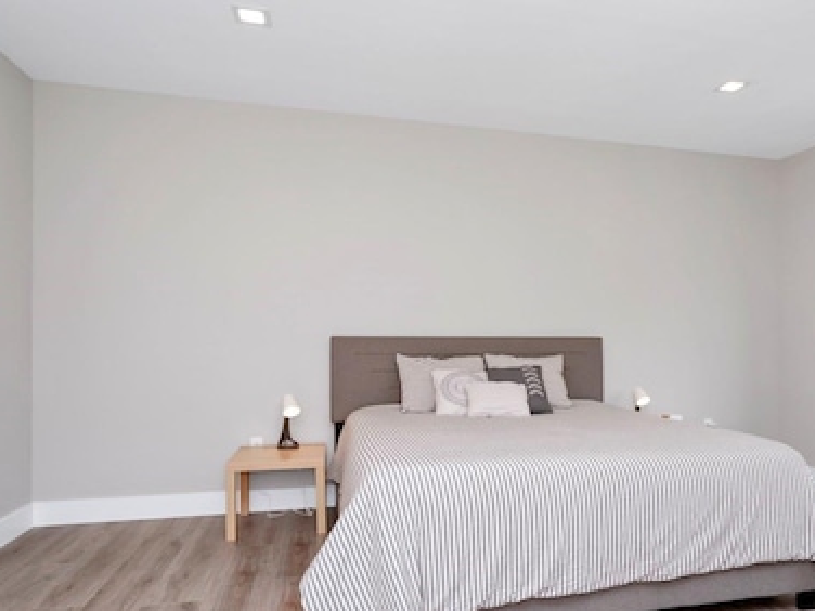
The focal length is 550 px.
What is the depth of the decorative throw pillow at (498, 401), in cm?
323.2
